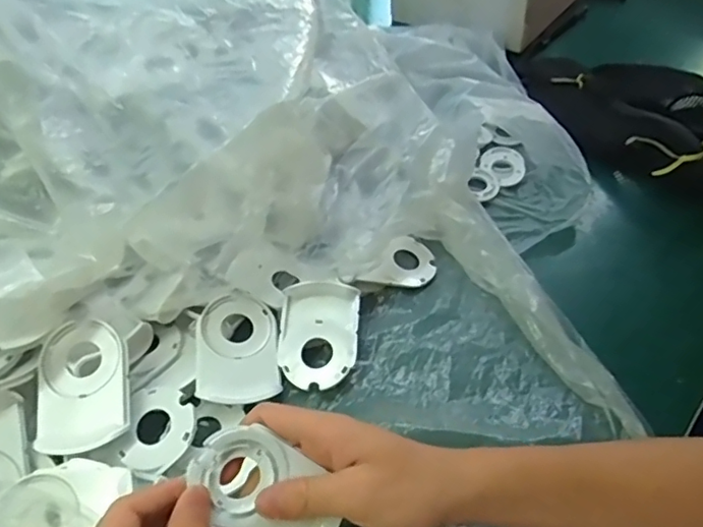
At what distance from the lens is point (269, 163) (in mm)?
399

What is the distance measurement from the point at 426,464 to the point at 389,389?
119 mm

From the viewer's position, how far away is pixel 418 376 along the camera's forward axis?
423 millimetres

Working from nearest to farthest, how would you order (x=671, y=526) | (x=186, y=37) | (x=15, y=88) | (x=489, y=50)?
(x=671, y=526) < (x=15, y=88) < (x=186, y=37) < (x=489, y=50)

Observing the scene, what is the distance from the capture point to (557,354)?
417 mm

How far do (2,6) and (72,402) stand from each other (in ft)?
0.950

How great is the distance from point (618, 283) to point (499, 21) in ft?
1.250

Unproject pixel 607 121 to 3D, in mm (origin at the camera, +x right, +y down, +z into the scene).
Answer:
(269, -149, 581)

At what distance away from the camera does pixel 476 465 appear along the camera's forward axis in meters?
0.308

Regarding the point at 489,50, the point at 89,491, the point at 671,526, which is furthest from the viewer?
the point at 489,50

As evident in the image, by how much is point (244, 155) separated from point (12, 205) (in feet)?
0.688

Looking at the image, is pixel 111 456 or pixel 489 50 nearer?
pixel 111 456

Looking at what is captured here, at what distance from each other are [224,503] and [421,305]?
0.739 feet

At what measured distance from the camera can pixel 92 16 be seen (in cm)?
43.9

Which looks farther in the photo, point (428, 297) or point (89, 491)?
point (428, 297)

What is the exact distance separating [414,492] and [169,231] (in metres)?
0.263

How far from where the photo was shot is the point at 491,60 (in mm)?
656

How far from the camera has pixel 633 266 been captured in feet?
1.687

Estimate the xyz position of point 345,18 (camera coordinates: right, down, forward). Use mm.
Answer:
(-6, -250, 582)

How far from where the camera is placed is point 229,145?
371 mm

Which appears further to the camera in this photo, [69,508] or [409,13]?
[409,13]

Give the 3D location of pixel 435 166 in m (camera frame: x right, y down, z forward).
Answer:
(0.073, -0.083, 0.483)

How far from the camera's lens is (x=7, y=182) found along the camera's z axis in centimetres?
44.7
